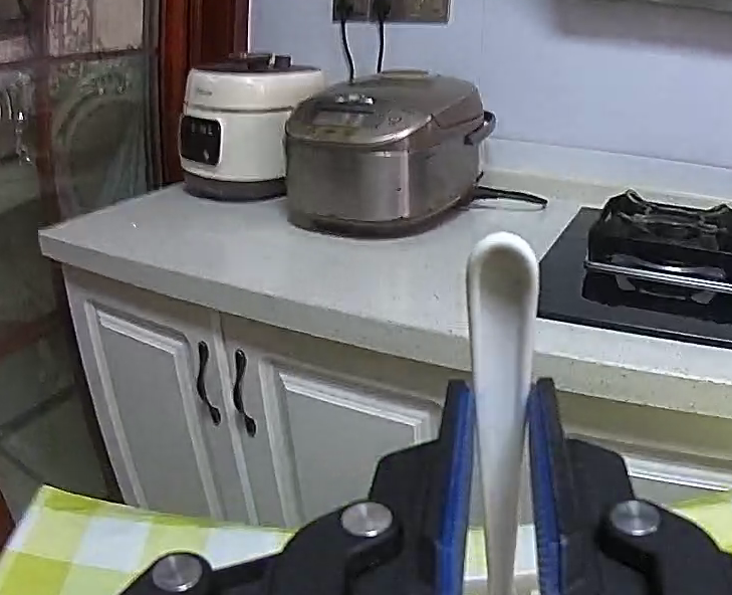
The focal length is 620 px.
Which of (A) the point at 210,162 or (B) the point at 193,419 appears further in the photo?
(A) the point at 210,162

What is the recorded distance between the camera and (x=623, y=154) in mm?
1012

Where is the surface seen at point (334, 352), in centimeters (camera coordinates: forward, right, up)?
(72.1, -3.7, -6.3)

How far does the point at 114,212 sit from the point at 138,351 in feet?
0.896

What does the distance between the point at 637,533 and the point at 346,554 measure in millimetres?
38

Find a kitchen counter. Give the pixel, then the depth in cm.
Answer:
(324, 271), 77.3 cm

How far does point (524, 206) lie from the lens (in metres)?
1.020

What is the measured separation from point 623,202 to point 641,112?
272mm

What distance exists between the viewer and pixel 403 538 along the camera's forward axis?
8.3cm

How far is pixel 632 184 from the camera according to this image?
3.354 feet

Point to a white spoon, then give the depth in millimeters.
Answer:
(502, 352), 130 millimeters

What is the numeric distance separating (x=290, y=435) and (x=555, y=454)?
2.477 feet

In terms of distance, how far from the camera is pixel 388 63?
1.172 metres

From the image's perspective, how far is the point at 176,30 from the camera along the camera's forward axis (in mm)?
1242

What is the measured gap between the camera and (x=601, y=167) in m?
1.039

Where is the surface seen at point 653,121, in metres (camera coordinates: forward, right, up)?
(0.962, 0.492, 0.307)

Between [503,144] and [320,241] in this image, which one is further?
[503,144]

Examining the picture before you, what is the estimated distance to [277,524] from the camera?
92.2 cm

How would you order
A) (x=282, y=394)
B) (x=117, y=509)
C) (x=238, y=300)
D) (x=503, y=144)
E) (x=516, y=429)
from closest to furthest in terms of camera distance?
(x=516, y=429) → (x=117, y=509) → (x=238, y=300) → (x=282, y=394) → (x=503, y=144)
